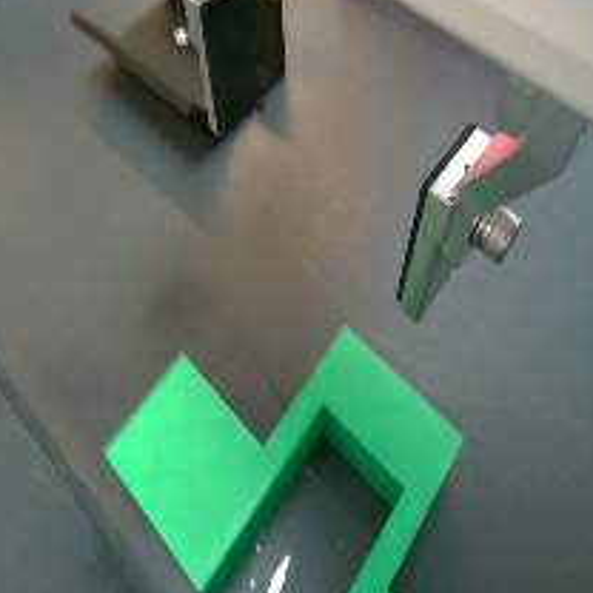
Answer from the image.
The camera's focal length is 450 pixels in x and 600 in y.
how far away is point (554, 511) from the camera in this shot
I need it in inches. That's 7.8 inches.
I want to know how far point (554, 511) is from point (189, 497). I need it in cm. roughly 15.9 centimetres
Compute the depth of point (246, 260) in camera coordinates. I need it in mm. 258 millimetres.
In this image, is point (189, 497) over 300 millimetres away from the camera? no
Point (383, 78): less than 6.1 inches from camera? no
